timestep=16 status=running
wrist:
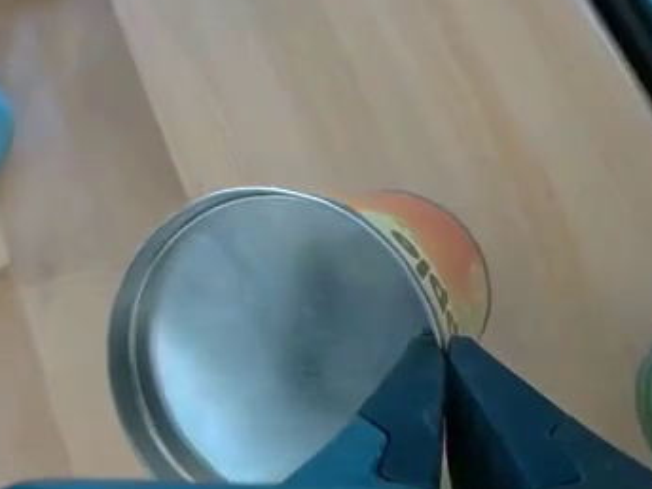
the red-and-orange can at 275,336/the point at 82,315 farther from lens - the point at 82,315
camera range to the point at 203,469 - 12.7 centimetres
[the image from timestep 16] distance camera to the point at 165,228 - 12.7 centimetres
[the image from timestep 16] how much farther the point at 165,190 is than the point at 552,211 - 6.5 centimetres
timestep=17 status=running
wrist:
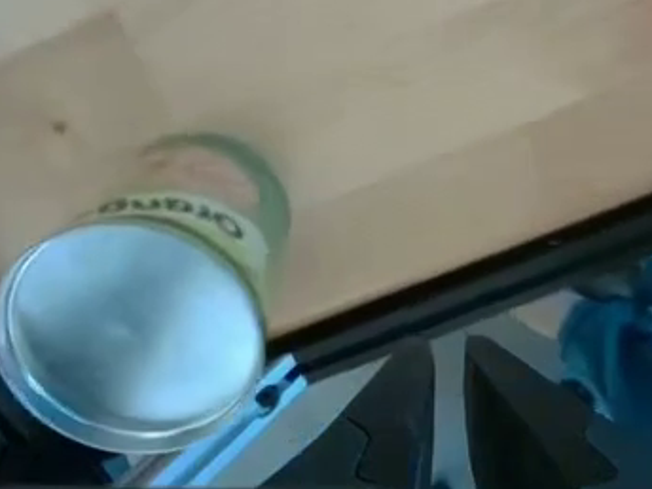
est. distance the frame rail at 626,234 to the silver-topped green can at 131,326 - 19.9 centimetres
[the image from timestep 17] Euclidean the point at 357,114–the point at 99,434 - 14.1 centimetres
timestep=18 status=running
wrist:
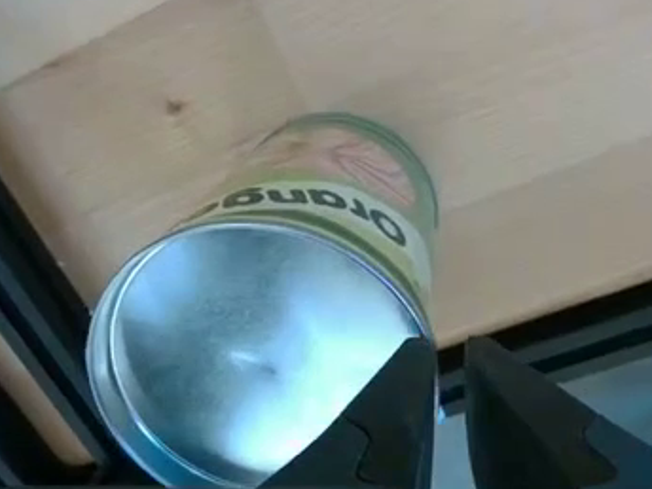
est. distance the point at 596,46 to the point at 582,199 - 4.8 centimetres
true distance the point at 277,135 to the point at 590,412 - 13.4 centimetres
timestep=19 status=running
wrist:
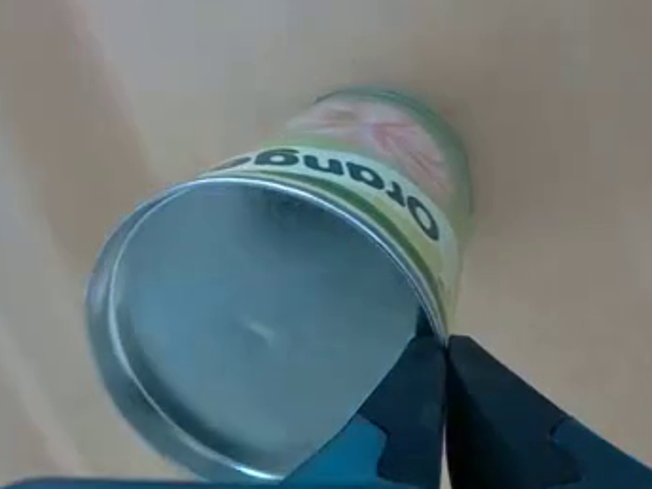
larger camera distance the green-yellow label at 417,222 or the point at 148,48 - the point at 148,48
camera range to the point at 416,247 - 11.1 centimetres
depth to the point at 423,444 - 6.5 centimetres
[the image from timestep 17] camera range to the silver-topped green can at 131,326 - 16.2 centimetres
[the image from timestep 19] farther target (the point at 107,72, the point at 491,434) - the point at 107,72
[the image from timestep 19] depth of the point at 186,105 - 21.0 centimetres
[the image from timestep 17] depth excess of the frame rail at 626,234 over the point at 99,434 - 7.5 centimetres
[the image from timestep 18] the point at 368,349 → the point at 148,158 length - 12.6 centimetres
